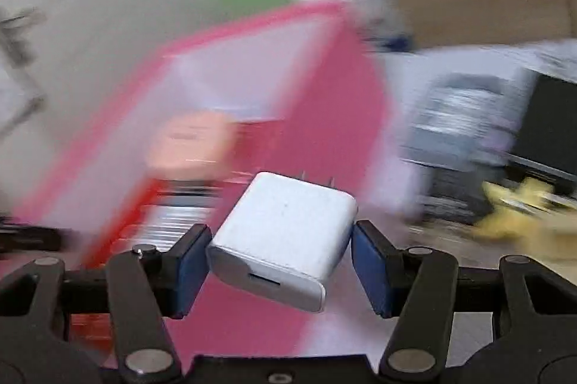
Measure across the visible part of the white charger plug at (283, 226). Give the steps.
True size ≈ 3.8 cm
Endpoints: (260, 297), (300, 180)
Size in the image = √((300 - 260)² + (297 - 180)²) = 124 px
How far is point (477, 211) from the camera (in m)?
0.240
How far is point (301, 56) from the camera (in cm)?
34.7
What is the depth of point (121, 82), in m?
1.426
